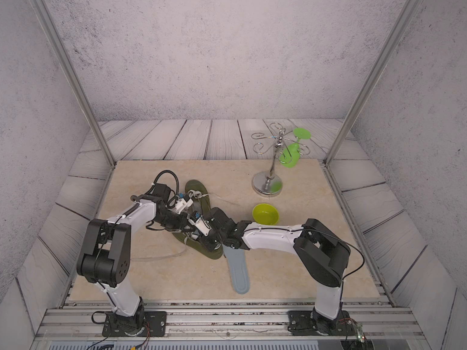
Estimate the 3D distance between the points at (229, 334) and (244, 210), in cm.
48.2
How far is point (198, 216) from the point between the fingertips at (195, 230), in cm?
10.8
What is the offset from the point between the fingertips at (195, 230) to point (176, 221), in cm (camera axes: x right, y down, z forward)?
-6.6, -5.0, -7.3
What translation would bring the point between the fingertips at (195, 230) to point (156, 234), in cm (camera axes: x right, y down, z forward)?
-17.3, 3.6, 8.5
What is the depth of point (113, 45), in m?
0.837
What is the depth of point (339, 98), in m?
0.992
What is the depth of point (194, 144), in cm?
118.5
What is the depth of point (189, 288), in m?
0.826
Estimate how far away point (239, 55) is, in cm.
86.8
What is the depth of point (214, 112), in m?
1.052
